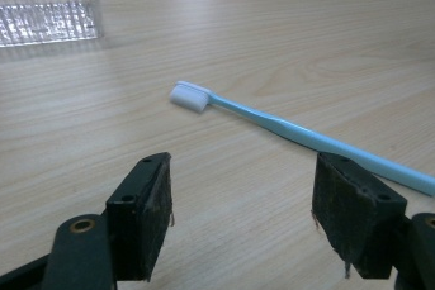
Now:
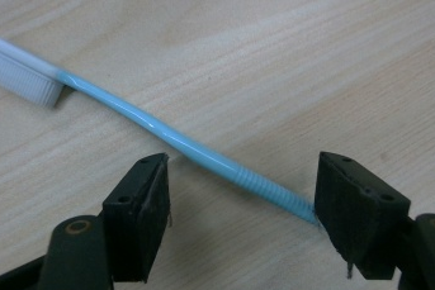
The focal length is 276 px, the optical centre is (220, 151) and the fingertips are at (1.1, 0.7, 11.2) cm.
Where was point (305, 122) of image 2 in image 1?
[337, 129]
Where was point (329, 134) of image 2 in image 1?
[354, 136]
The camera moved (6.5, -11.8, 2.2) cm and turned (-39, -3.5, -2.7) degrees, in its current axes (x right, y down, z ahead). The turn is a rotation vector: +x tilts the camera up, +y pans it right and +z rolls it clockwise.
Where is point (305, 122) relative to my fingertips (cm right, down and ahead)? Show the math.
In image 1: (337, 129)
Lens distortion: small
Corrected for the turn = (337, 129) rotated by (39, 3.5, 2.7) degrees = (414, -107)
Disparity in y = -107 - 122 = -229 px
Pixels from centre = -107 - 151 = -258 px
Depth = (focal length * move down - pixels from centre * move ahead) / disparity = (276 * (-11.8) - (-258) * 2.2) / (-229) = (-3256.8 - (-567.6)) / (-229) = -2689.2 / (-229) = 11.7 cm
Right of the camera = (x - centre x) * depth / focal length = (305 - 220) * 11.7 / 276 = 3.6 cm
Down from the camera = (y - centre y) * depth / focal length = (122 - 151) * 11.7 / 276 = -1.2 cm
Offset = (right, down, depth) - fingertips = (3.6, -1.2, 11.7) - (1.1, 0.7, 11.2) = (2.5, -1.9, 0.5) cm
Is that point where the fingertips would close? maybe
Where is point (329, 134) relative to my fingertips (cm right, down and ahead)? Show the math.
In image 1: (354, 136)
Lens distortion: small
Corrected for the turn = (354, 136) rotated by (39, 3.5, 2.7) degrees = (433, -93)
Disparity in y = -93 - 134 = -227 px
Pixels from centre = -93 - 151 = -244 px
Depth = (focal length * move down - pixels from centre * move ahead) / disparity = (276 * (-11.8) - (-244) * 2.2) / (-227) = (-3256.8 - (-536.8)) / (-227) = -2720 / (-227) = 12.0 cm
Right of the camera = (x - centre x) * depth / focal length = (329 - 220) * 12.0 / 276 = 4.7 cm
Down from the camera = (y - centre y) * depth / focal length = (134 - 151) * 12.0 / 276 = -0.7 cm
Offset = (right, down, depth) - fingertips = (4.7, -0.7, 12.0) - (1.1, 0.7, 11.2) = (3.6, -1.4, 0.8) cm
Is that point where the fingertips would close? maybe
